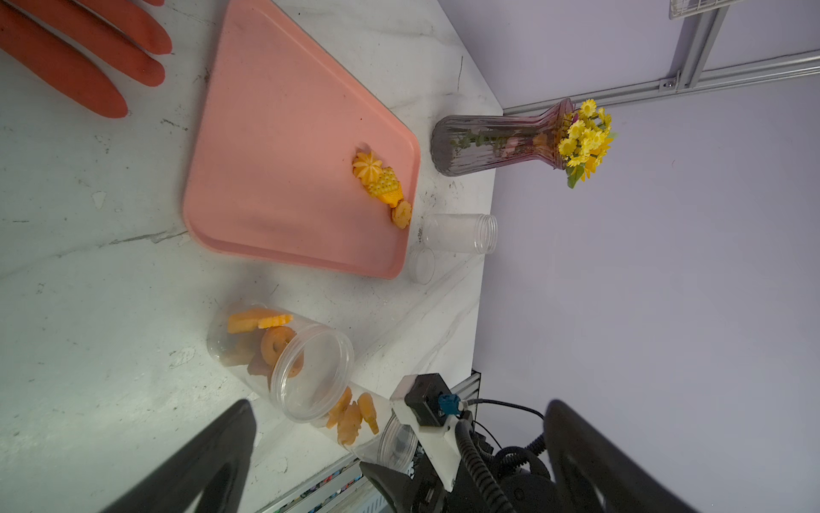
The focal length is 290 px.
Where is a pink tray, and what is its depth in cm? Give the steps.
Location: (277, 200)
Edges: (288, 262), (325, 52)
Span in the image = √((325 − 288)² + (262 − 52)²) = 213 px
Real span ≈ 22.2 cm
Depth = focal length × real span ÷ span in the image = 290 × 22.2 ÷ 213 = 30.2 cm
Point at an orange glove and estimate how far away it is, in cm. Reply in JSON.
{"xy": [83, 77], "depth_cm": 17.7}
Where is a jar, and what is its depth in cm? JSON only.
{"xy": [291, 360], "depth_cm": 19.6}
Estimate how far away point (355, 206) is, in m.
0.389
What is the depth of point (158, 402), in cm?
23.5
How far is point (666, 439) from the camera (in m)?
0.616
